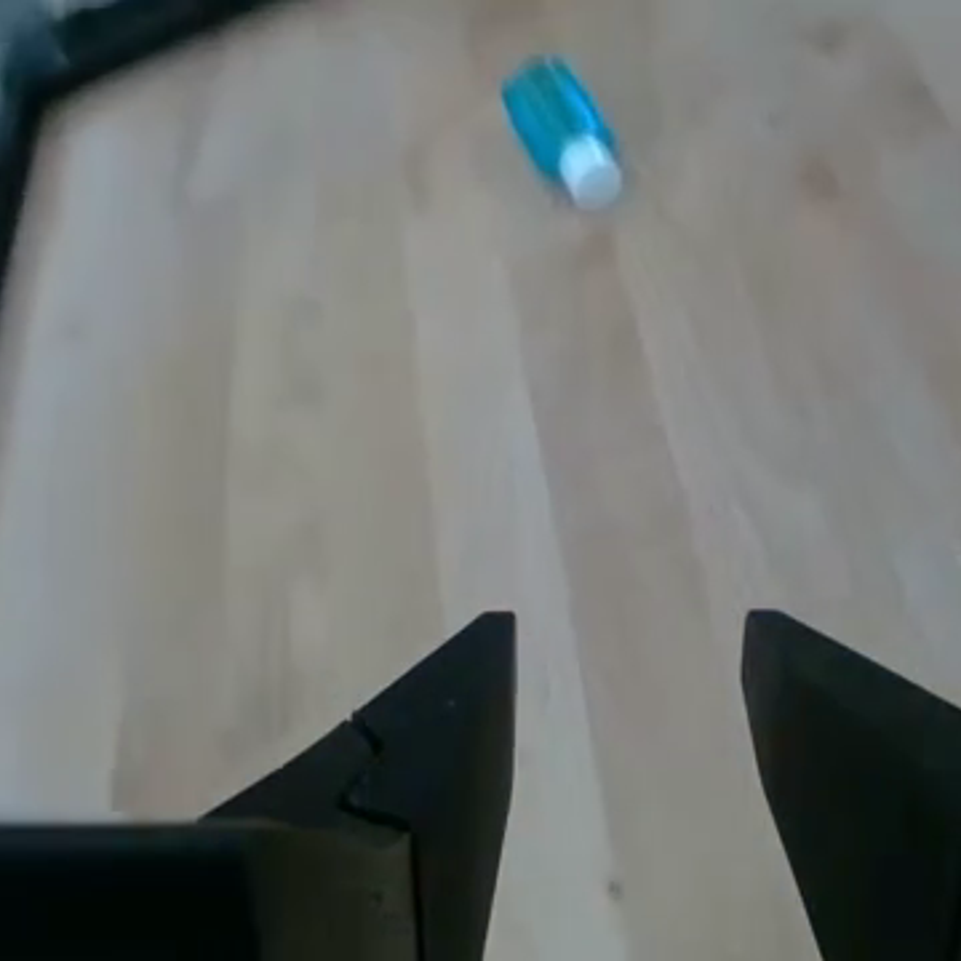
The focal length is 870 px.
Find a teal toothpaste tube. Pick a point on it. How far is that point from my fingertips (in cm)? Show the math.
Where the fingertips would meet: at (626, 640), depth ≈ 11.0 cm
Teal toothpaste tube: at (564, 129), depth ≈ 37.9 cm
Ahead = object depth - fingertip depth = 37.9 - 11.0 = 26.9 cm
Right of the fingertips ≈ -0.2 cm
Down from the fingertips ≈ -17.7 cm
Straight-line distance = sqrt(ahead^2 + right^2 + down^2) = sqrt(26.9^2 + (-0.2)^2 + (-17.7)^2) = 32.2 cm
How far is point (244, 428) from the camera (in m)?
0.38
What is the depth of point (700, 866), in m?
0.25
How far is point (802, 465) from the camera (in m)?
0.29
